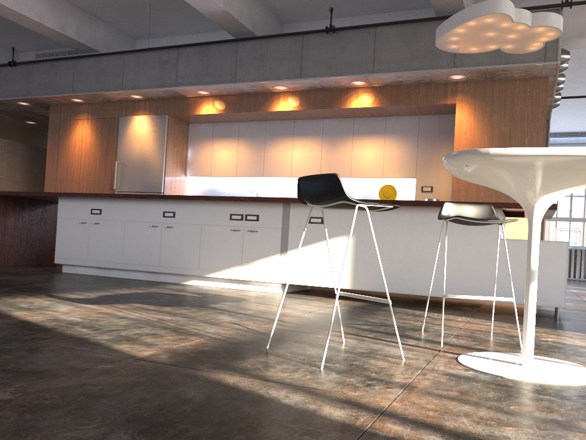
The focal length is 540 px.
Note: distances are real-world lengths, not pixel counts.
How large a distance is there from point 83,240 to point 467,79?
512cm

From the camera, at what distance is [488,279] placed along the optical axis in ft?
15.1

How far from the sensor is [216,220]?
574cm

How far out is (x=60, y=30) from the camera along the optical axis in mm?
8263

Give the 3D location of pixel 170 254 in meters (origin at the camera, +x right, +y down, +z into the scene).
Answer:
(-1.34, 0.38, 5.95)

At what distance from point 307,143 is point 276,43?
1.57 metres

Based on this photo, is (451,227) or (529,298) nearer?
(529,298)

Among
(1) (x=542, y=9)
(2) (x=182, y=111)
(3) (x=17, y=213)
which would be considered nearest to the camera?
(1) (x=542, y=9)

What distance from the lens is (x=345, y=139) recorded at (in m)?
8.04

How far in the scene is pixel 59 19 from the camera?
8230 millimetres

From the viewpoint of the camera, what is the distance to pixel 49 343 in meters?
2.43

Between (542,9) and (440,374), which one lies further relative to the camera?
(542,9)

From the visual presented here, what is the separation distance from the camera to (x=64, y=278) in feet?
19.1

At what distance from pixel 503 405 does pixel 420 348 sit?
0.98 metres

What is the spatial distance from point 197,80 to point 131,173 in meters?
1.99

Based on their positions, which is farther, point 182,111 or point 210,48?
point 182,111

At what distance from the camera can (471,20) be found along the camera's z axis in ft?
16.2

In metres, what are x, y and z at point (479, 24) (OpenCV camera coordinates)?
(1.74, -1.82, 5.01)

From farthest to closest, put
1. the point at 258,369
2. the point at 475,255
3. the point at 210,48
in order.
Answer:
the point at 210,48 > the point at 475,255 > the point at 258,369

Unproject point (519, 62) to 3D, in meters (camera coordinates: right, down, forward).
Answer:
(2.60, -1.82, 6.14)

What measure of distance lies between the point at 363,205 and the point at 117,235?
4.53 meters

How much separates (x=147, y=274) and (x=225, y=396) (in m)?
4.62

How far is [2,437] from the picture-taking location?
4.28ft
